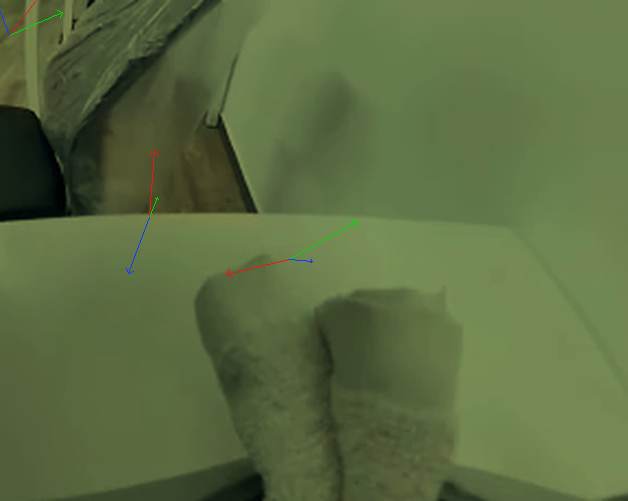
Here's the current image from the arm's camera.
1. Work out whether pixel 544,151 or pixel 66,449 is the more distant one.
Pixel 544,151.
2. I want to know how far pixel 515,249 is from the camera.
39.7 cm.
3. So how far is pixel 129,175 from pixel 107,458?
67.1 cm.
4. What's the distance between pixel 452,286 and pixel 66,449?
29.2 cm.
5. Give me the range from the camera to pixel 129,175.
65.6 cm.
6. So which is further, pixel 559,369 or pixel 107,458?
Pixel 559,369.
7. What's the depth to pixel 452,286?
28.0 cm.
